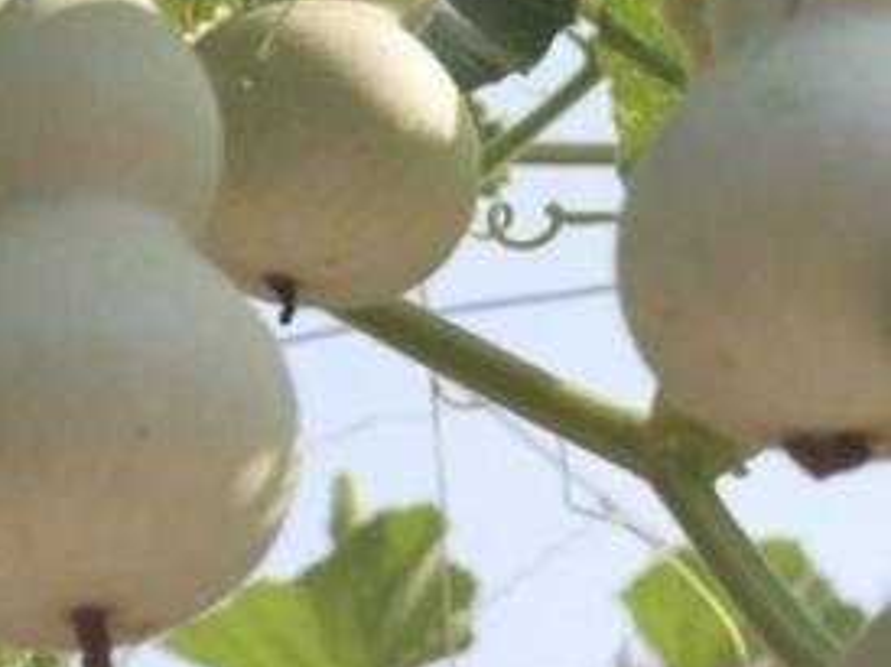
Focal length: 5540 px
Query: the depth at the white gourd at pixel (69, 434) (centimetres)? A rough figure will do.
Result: Roughly 123 centimetres from the viewpoint.
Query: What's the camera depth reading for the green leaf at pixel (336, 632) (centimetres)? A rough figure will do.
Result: The green leaf at pixel (336, 632) sits about 244 centimetres away.
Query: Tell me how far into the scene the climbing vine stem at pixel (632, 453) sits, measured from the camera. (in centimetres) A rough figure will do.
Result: 157 centimetres.
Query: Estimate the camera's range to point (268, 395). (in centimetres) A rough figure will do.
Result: 125 centimetres or so.
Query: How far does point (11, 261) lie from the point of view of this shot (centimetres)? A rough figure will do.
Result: I'd say 127 centimetres.
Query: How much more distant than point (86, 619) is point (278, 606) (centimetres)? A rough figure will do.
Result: Point (278, 606) sits 123 centimetres further back.
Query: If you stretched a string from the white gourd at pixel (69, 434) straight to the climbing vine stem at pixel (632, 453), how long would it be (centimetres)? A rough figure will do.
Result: Around 38 centimetres, point to point.
